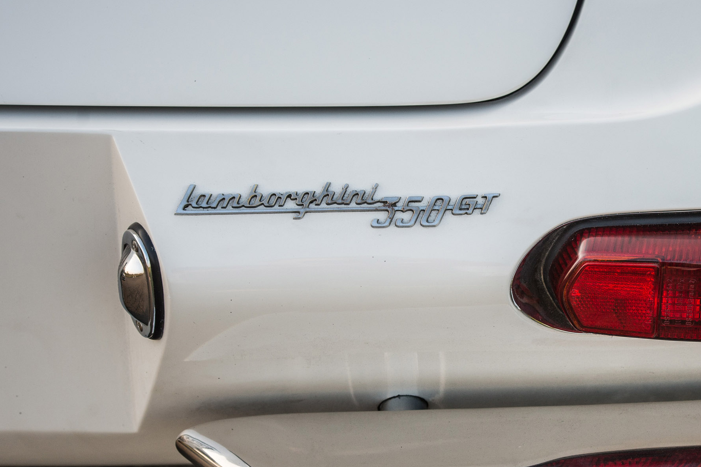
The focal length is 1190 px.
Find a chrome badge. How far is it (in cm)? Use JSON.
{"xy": [339, 202], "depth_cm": 75.9}
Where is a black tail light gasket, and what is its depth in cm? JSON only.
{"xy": [550, 247], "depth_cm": 77.0}
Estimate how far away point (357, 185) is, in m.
0.760
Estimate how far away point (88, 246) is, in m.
0.794
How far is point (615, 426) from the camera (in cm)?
82.1
